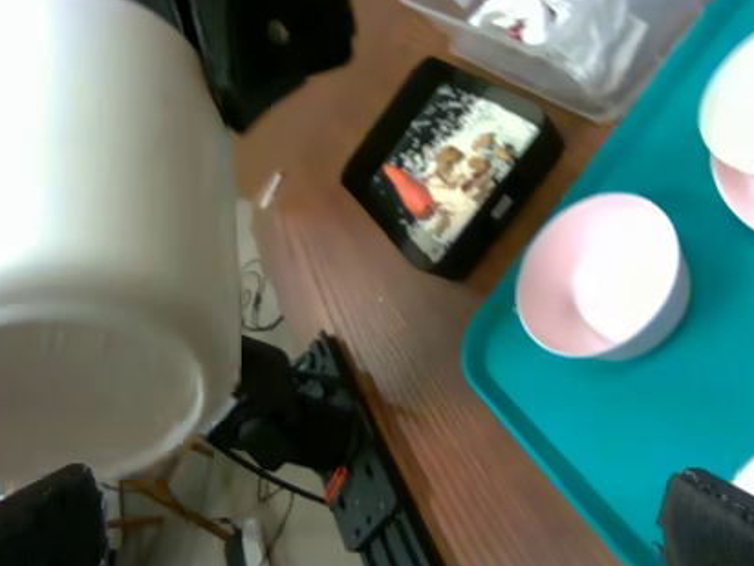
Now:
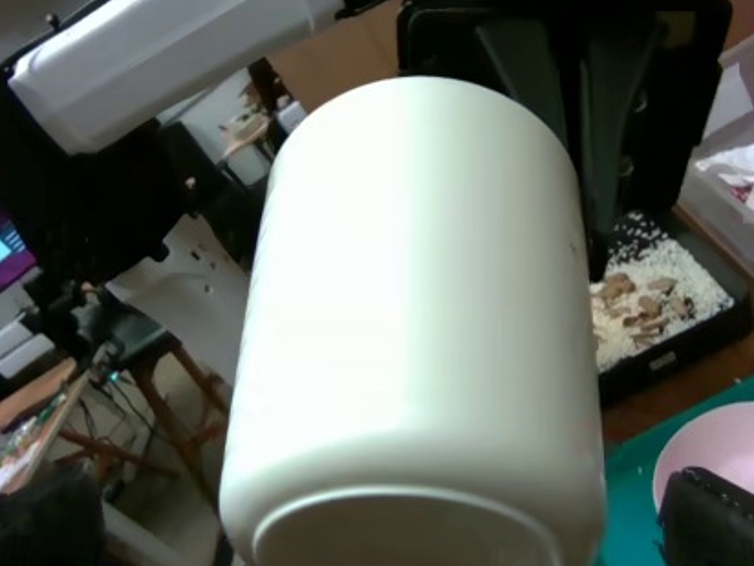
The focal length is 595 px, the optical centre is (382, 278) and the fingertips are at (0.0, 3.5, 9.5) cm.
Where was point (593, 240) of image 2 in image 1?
[219, 94]
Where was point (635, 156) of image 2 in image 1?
[285, 20]
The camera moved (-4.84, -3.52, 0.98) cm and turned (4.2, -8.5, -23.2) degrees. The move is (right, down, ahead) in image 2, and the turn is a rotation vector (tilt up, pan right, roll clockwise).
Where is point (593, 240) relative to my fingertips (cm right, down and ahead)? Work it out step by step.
Same point in image 1: (219, 94)
Lens distortion: small
With the camera's turn undone = (219, 94) rotated by (-4.2, 8.5, 23.2) degrees = (384, 113)
Shift in x = 384 - 593 = -209 px
Pixels from centre = 384 - 382 = 2 px
Depth = (focal length × move right - pixels from centre × move ahead) / shift = (595 × (-4.84) - 2 × 0.98) / (-209) = (-2879.8 - 1.96) / (-209) = -2881.76 / (-209) = 13.8 cm
Right of the camera = (x - centre x) × depth / focal length = (593 - 382) × 13.8 / 595 = 4.9 cm
Down from the camera = (y - centre y) × depth / focal length = (240 - 278) × 13.8 / 595 = -0.9 cm
Offset = (right, down, depth) - fingertips = (4.9, -0.9, 13.8) - (0.0, 3.5, 9.5) = (4.9, -4.4, 4.3) cm
Between the fingers? no
